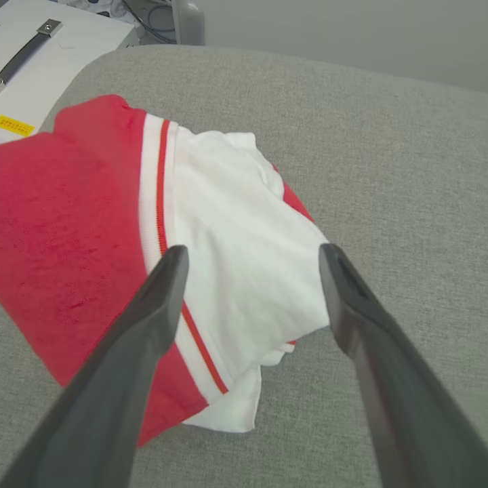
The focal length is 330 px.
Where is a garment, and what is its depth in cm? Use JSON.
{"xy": [70, 204], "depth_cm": 13.5}
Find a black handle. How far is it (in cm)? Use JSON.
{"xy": [432, 451], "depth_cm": 5.1}
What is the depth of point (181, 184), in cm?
16.6
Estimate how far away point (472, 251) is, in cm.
22.5
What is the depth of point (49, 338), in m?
0.137
